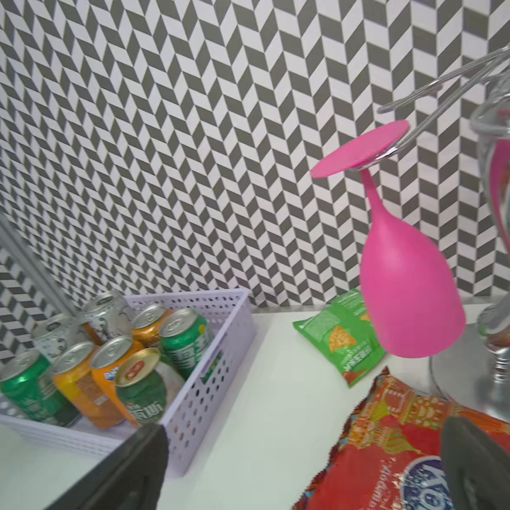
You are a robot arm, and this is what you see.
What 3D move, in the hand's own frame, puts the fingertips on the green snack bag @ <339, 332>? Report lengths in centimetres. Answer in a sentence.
Go 7.2 cm right, 17.3 cm down and 26.7 cm forward.
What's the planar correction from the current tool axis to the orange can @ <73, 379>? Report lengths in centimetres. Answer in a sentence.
In the gripper's own frame, pointing the fingers straight at the orange can @ <73, 379> calls for a shift of 27.7 cm left and 19.5 cm down.
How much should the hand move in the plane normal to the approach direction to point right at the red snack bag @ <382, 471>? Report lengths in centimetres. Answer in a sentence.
Aligning the claw with the red snack bag @ <382, 471> in gripper coordinates takes 8.0 cm right and 16.9 cm down.
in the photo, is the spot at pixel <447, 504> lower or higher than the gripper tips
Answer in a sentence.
The spot at pixel <447, 504> is lower in the photo.
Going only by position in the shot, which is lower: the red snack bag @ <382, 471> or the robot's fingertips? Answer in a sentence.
In the shot, the red snack bag @ <382, 471> appears lower than the robot's fingertips.
